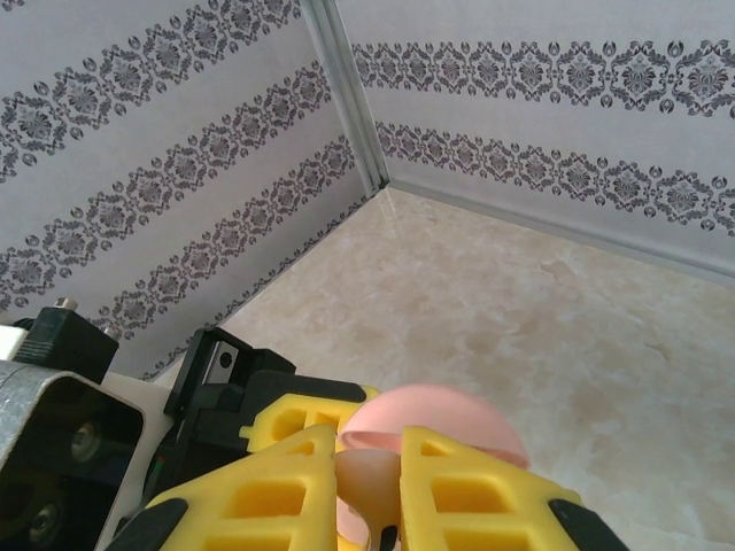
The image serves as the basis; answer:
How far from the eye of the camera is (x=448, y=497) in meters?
0.07

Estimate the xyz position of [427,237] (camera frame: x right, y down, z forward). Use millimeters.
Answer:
(92, -67, 696)

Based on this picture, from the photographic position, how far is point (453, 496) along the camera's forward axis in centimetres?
7.1

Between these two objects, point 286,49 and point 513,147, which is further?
point 286,49

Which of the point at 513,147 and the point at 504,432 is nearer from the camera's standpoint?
the point at 504,432

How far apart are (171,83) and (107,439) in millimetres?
605

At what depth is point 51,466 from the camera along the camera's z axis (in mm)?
94

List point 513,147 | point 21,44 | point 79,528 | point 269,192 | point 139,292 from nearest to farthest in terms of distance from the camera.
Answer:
point 79,528 < point 21,44 < point 513,147 < point 139,292 < point 269,192

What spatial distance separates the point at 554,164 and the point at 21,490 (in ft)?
2.05

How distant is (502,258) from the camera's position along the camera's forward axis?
616 millimetres

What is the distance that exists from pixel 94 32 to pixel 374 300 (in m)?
0.47

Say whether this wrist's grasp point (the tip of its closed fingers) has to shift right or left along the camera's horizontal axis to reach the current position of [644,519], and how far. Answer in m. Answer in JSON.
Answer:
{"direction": "right", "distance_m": 0.223}

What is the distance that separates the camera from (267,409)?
0.455ft

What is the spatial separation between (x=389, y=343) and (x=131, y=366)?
0.41 metres

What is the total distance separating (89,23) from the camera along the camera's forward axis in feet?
1.70

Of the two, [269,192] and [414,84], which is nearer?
[414,84]

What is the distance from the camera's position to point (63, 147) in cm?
54.0

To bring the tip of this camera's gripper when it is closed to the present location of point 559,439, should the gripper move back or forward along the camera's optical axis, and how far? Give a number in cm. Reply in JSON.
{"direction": "forward", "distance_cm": 33.2}

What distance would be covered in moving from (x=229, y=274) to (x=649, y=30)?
0.64m

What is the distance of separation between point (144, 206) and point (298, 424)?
58.8cm

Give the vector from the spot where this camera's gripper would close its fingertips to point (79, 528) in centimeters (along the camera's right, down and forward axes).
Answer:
(-6.7, 2.2, 1.0)

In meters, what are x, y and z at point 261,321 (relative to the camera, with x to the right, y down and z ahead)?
(-0.158, 0.062, 0.671)

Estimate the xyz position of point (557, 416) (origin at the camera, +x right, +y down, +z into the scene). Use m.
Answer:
(0.186, 0.133, 0.441)

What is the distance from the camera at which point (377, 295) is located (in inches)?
25.10

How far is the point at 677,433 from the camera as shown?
15.68 inches

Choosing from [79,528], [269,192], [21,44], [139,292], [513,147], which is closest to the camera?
[79,528]

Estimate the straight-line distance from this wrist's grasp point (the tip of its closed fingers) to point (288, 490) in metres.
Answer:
0.03
